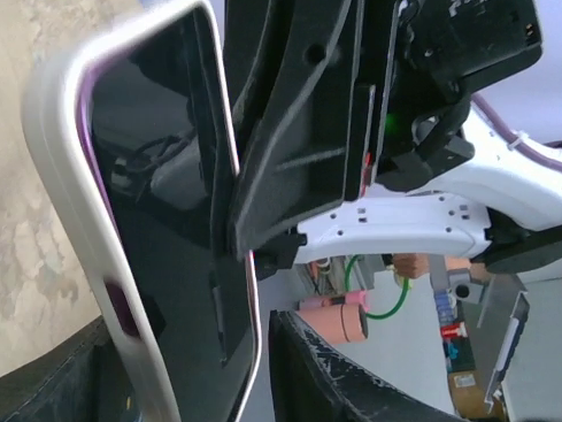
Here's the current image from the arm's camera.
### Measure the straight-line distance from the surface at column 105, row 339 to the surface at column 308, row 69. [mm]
My estimate is 121 mm.

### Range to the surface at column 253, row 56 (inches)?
7.6 in or so.

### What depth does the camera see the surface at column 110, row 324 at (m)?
0.106 m.

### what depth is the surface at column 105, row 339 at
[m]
Somewhere near 0.113 m.

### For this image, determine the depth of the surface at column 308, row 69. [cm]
Roughly 18.5 cm from the viewpoint.

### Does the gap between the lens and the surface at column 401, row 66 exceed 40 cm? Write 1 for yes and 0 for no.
0

